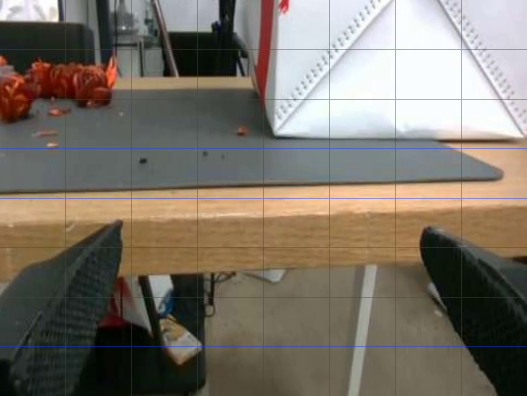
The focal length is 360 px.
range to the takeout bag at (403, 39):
26.7 centimeters
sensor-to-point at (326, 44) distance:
26.2 centimeters
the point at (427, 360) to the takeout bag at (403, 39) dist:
127.4 centimeters
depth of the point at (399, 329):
144.8 centimeters
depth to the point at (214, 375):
119.4 centimeters
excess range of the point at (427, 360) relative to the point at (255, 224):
116.4 centimeters
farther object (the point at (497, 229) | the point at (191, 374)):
the point at (191, 374)
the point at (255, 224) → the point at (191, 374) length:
105.7 centimeters
